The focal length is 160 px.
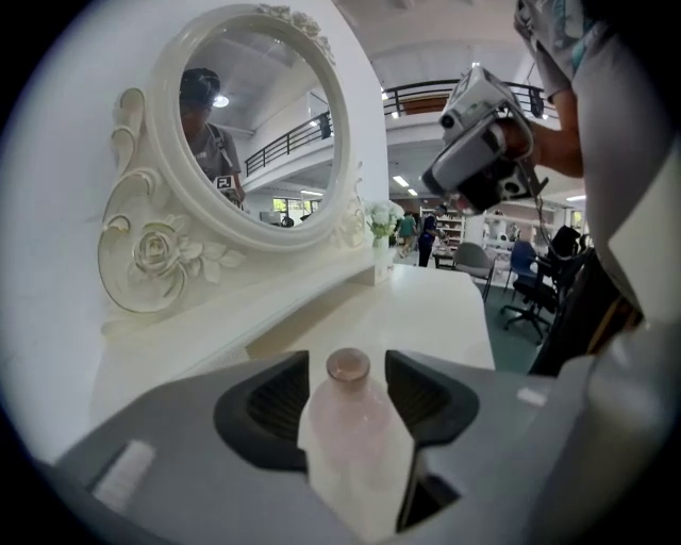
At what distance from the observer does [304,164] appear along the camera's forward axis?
362.0cm

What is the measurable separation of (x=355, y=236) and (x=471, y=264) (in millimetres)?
1704

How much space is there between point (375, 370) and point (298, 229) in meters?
0.310

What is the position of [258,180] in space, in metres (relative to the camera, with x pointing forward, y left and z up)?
(4.535, 2.811, 3.049)

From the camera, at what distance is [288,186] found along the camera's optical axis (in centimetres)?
454.9

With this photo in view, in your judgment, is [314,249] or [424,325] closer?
[424,325]

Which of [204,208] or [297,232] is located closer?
[204,208]

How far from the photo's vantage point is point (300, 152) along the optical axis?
3527 millimetres

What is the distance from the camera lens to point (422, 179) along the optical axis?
11.6 cm

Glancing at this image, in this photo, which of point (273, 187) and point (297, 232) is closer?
point (297, 232)

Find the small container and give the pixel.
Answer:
(352,425)

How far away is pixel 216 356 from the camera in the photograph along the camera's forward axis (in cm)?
12.4

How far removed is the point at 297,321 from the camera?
325 millimetres

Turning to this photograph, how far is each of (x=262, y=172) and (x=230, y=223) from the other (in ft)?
18.748

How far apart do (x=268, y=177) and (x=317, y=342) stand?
18.292 feet

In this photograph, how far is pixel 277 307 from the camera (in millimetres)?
208

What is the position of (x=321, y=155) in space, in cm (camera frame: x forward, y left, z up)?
(332.5, 49.9, 278.1)

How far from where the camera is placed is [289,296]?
239 millimetres
